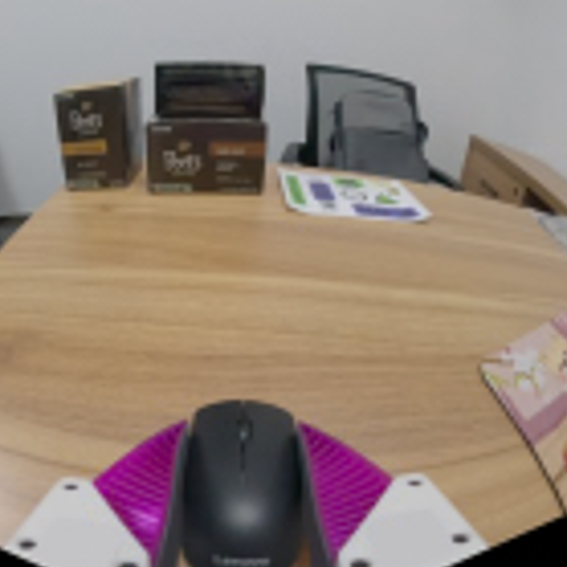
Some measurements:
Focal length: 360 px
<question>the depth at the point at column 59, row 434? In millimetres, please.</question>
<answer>171 mm</answer>
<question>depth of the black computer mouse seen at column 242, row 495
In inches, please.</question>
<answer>4 in</answer>
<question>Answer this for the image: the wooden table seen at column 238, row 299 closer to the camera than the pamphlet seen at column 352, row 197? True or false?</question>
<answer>true</answer>
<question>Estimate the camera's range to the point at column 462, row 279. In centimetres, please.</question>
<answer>36 cm</answer>
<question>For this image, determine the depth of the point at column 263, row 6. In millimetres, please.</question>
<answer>1167 mm</answer>
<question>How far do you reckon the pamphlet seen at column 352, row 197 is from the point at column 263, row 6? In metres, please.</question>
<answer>1.28 m</answer>
